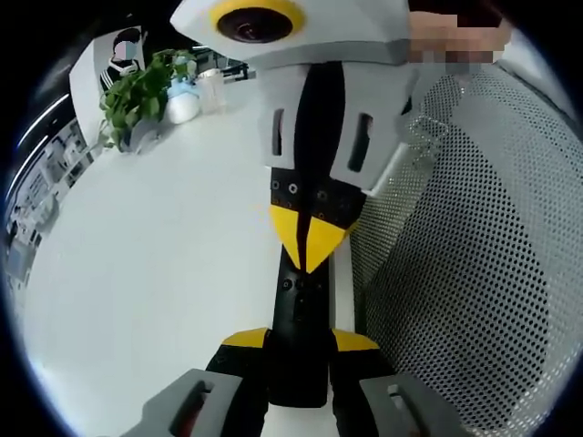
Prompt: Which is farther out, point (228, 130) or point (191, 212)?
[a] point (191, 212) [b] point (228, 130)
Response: [b] point (228, 130)

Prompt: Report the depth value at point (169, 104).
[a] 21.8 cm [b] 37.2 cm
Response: [b] 37.2 cm

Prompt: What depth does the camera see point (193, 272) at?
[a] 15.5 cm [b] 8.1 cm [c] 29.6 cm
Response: [a] 15.5 cm

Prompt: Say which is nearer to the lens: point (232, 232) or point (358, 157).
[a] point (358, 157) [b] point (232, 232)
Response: [a] point (358, 157)

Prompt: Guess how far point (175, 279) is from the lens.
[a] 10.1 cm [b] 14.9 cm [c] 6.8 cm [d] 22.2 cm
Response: [b] 14.9 cm

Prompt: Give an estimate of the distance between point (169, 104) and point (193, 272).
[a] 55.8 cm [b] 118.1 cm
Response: [a] 55.8 cm

